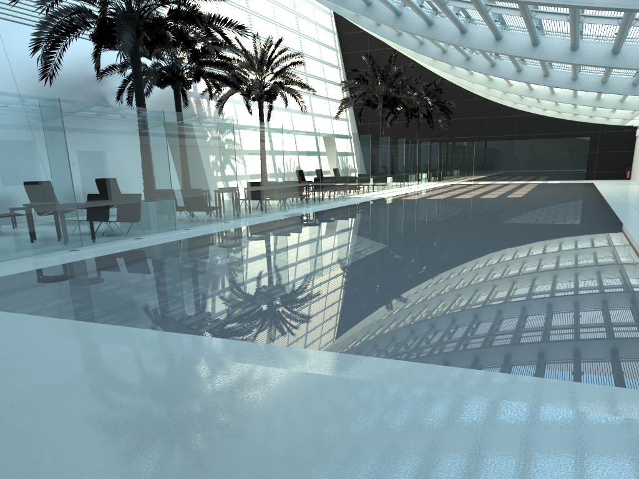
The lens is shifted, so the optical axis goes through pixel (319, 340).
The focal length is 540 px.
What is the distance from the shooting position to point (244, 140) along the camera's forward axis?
1526 centimetres

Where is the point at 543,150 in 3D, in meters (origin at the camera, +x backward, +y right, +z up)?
(-35.41, 14.60, 12.38)

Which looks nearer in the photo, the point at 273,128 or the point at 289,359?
the point at 289,359

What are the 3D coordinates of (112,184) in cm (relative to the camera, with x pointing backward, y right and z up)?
(-1103, -419, 317)

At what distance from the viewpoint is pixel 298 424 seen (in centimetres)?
311

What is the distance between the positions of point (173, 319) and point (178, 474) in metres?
3.12

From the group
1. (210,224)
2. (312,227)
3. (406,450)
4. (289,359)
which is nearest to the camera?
(406,450)

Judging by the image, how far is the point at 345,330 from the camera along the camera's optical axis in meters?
5.00

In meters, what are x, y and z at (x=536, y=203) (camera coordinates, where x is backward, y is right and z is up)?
(-18.95, 7.58, 4.80)

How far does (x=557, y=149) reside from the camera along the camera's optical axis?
3507 centimetres

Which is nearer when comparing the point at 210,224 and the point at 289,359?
the point at 289,359

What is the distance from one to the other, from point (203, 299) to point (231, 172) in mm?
9514

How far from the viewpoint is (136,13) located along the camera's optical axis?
40.1 ft

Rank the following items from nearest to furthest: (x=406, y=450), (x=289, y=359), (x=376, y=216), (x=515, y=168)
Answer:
(x=406, y=450)
(x=289, y=359)
(x=376, y=216)
(x=515, y=168)

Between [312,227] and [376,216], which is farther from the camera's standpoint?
[376,216]

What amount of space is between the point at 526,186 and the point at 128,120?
84.4 feet

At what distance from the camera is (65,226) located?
10108mm

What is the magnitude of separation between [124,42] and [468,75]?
19.5 meters

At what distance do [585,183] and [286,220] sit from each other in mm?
24742

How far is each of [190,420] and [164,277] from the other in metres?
4.86

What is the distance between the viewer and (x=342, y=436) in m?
2.96

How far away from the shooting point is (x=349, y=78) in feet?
132

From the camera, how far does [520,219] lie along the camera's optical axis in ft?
45.7
